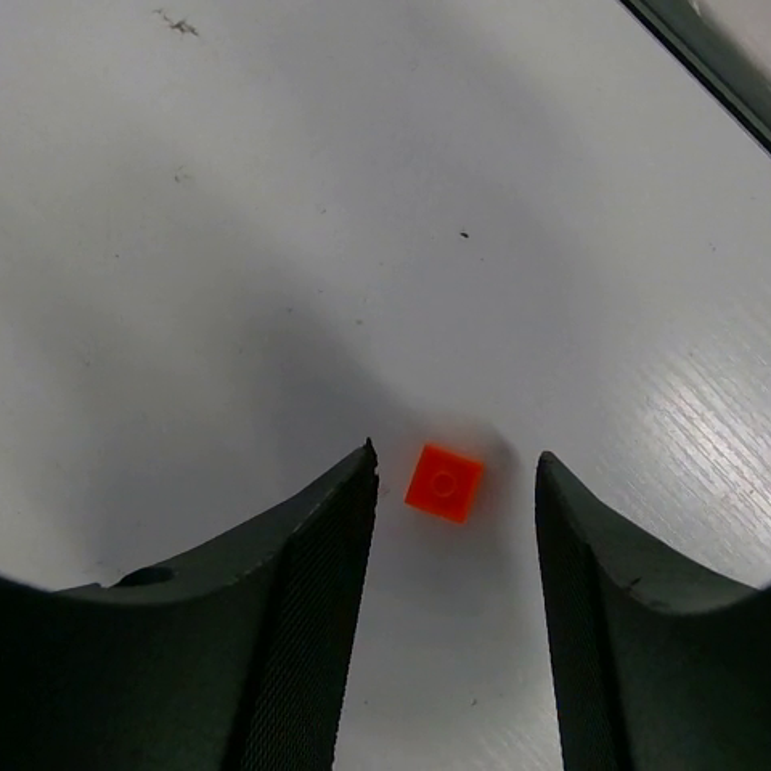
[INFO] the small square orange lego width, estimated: 17 millimetres
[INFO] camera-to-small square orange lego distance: 160 millimetres
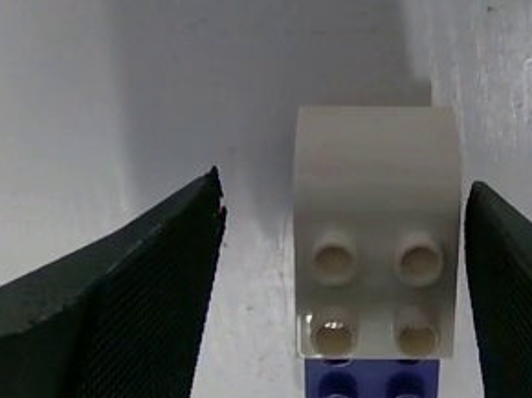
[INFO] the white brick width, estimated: 31 millimetres
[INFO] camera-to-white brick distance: 135 millimetres
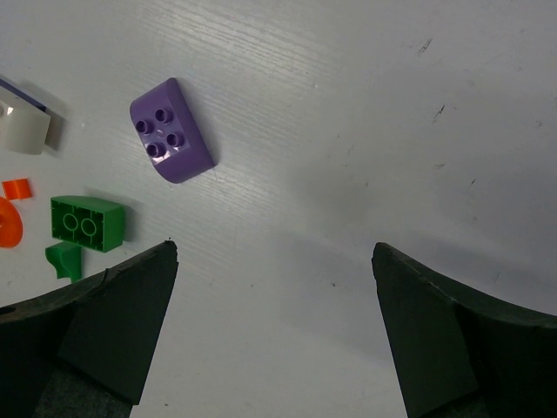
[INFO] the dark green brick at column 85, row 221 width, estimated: 37 millimetres
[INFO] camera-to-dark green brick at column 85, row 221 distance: 245 millimetres
